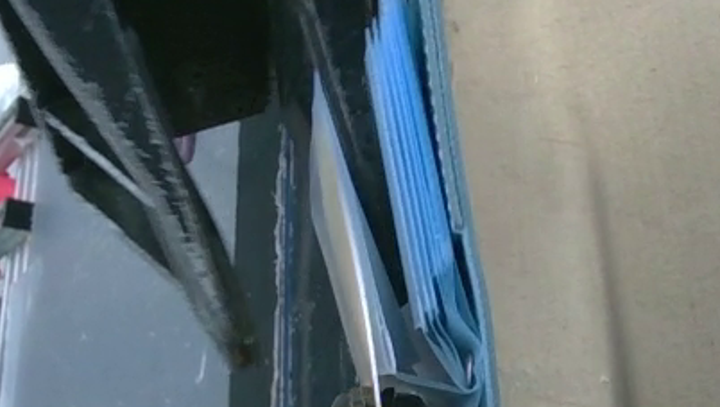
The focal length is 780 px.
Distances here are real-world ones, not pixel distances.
- how far away is the spot at (425, 345) from the spot at (197, 201)
Roughly is fine.
- My estimate is 59 mm.
- How far away from the viewer does the spot at (6, 373) sit? Roughly is fine.
- Looks like 753 mm.
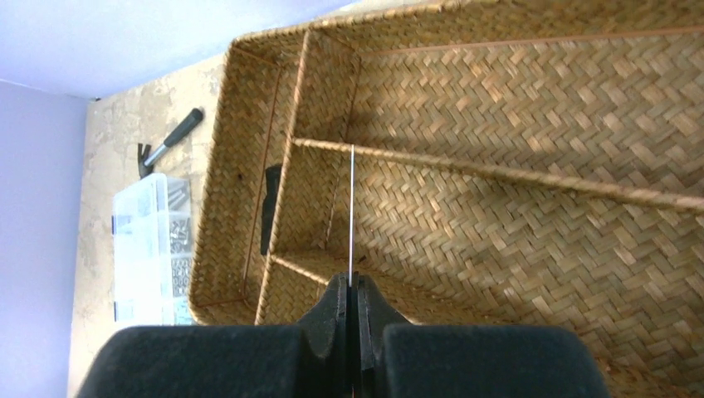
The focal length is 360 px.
- how far away is the spot at (342, 206) from the spot at (535, 289)
Roughly is fine.
- My estimate is 155 mm.
- How far away from the viewer does the spot at (342, 206) sit? Roughly is fine.
- Looks like 299 mm.
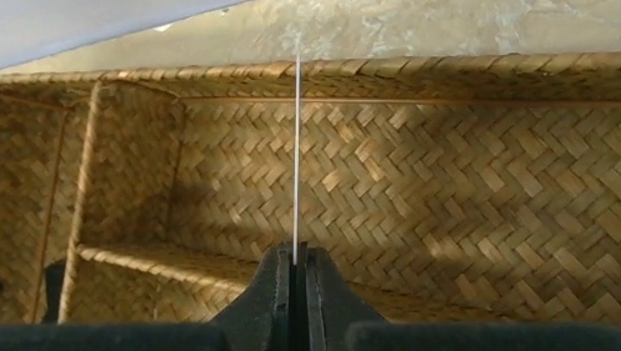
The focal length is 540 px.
- how far away is the spot at (426, 154) from the spot at (3, 154)
Roughly is fine.
- My estimate is 243 mm.
- How far away from the viewer does the spot at (426, 154) sit? Roughly is fine.
- Looks like 232 mm.
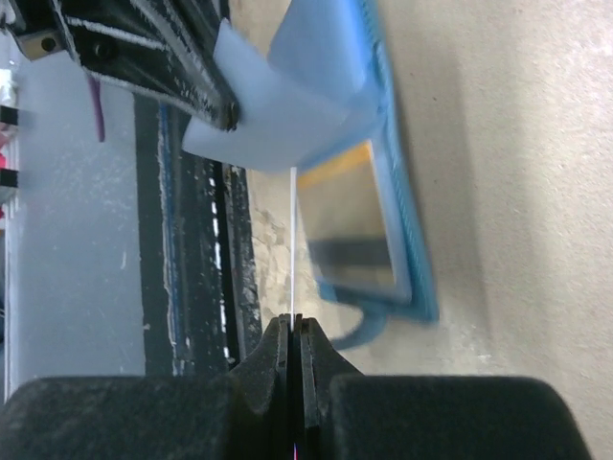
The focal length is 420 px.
- how far away is the spot at (246, 124) from the spot at (597, 423)
Roughly is fine.
- My estimate is 174 mm.
- How far away from the viewer does the spot at (100, 70) sit? Roughly is fine.
- Looks like 176 mm.
